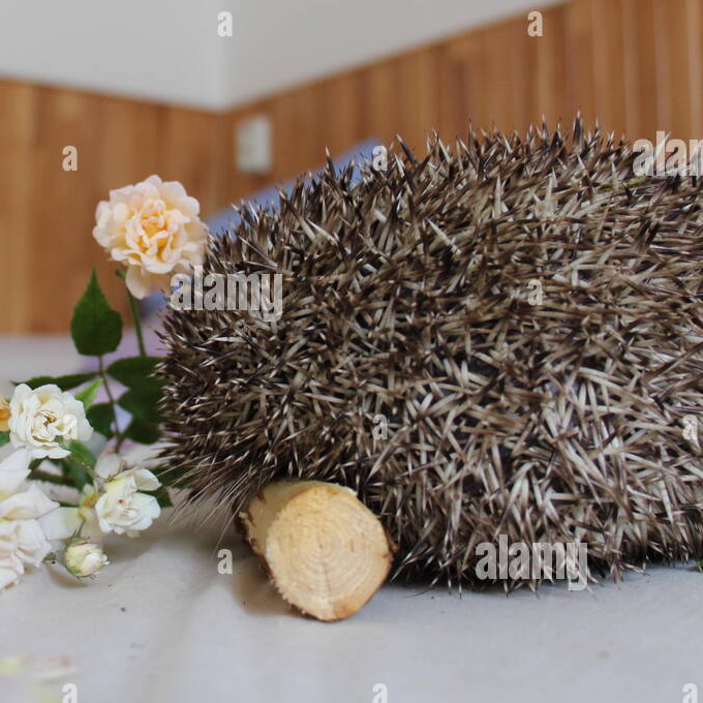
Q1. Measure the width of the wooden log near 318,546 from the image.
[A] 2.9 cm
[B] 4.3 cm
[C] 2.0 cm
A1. B

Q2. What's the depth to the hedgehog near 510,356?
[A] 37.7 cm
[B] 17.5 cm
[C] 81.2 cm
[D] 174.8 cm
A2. A

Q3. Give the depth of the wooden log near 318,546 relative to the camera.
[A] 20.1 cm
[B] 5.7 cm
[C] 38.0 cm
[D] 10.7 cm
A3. C

